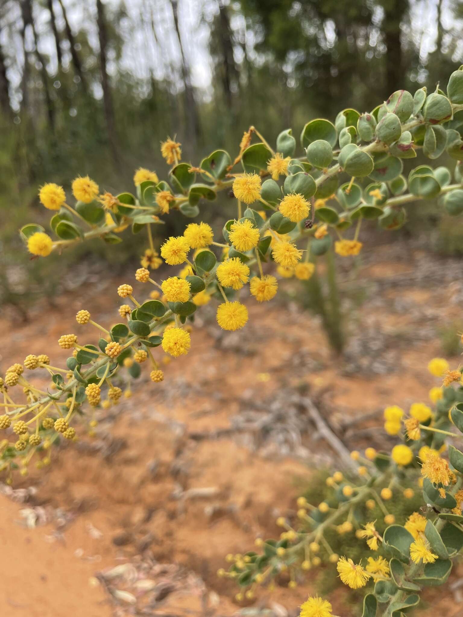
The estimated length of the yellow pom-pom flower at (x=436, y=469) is 12 millimetres.
